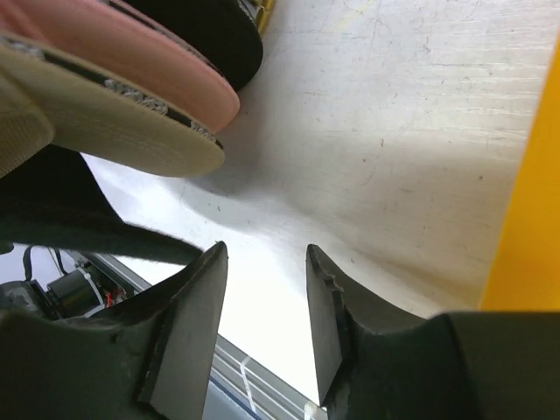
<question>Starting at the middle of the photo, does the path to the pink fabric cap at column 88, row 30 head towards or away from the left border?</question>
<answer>towards</answer>
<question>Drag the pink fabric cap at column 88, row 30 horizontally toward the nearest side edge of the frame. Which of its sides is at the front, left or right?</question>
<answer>left</answer>
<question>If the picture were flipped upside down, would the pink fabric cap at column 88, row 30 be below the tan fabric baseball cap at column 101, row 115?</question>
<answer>yes</answer>
